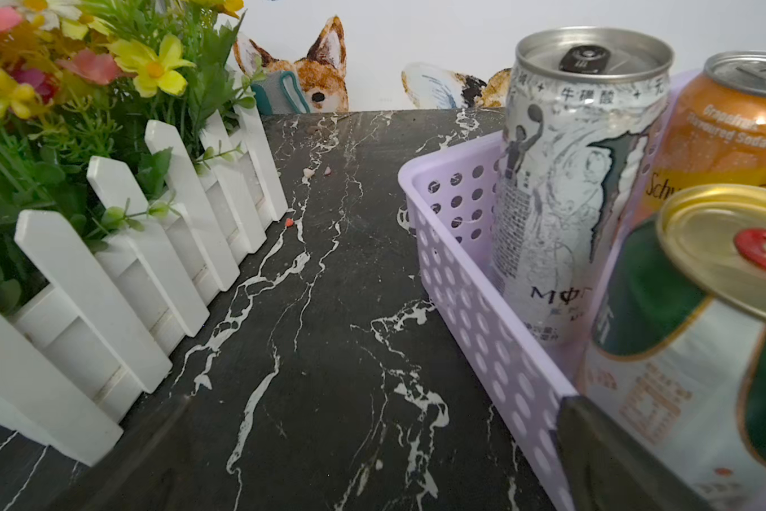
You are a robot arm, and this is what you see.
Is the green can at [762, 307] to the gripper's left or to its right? right
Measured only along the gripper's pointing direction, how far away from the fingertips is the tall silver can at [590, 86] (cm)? about 7.0 centimeters
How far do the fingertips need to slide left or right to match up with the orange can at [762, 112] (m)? right 0.174 meters
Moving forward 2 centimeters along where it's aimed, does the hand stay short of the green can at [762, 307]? no
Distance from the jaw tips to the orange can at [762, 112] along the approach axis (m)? about 0.108 meters
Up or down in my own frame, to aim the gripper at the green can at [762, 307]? up
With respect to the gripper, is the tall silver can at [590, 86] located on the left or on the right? right
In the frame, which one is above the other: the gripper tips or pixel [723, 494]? the gripper tips
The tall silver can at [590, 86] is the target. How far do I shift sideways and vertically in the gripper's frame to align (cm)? right 7.2 centimeters and up 6.3 centimeters
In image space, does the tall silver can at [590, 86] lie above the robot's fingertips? yes
